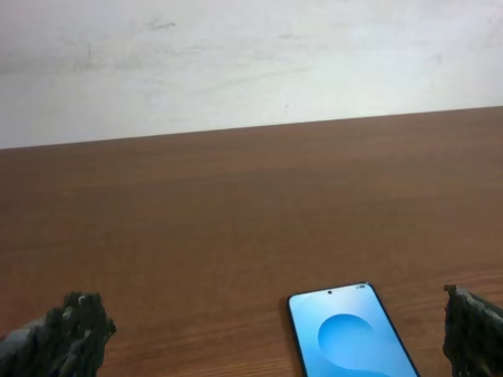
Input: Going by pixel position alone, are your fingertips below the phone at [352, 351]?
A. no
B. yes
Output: A. no
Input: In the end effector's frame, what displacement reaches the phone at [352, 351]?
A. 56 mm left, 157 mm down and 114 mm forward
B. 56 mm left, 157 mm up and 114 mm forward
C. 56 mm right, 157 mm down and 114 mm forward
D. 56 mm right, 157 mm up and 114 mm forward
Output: C. 56 mm right, 157 mm down and 114 mm forward
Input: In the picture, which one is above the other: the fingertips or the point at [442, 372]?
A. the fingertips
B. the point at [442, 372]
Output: A. the fingertips
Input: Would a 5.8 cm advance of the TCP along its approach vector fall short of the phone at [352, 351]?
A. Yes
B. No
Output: A. Yes
